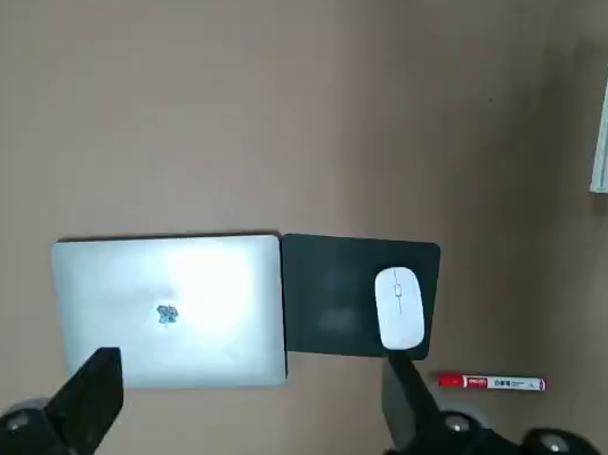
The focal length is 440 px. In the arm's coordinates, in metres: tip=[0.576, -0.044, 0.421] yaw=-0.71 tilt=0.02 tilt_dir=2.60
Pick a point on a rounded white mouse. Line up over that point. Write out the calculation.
Rounded white mouse: pixel (399, 308)
Going straight down, the gripper lands at: (284, 208)
Offset right in the picture ≈ 0.148 m
Offset up in the picture ≈ -0.126 m
Picture right, in the arm's axes = (cos(yaw), sin(yaw)) = (cos(-0.71), sin(-0.71)) = (0.758, -0.652)
Picture up, in the arm's axes = (-sin(yaw), cos(yaw)) = (0.652, 0.758)
Move = offset right × picture right + offset up × picture up = 0.148 × (0.758, -0.652) + (-0.126) × (0.652, 0.758) = (0.030, -0.192) m
Target = tip + move = (0.576, -0.044) + (0.030, -0.192) = (0.606, -0.236) m
Length of the move = √(0.030² + (-0.192)²) = 0.194 m
Lined up before moving (within 0.02 m)? 0.194 ≥ 0.02, so no
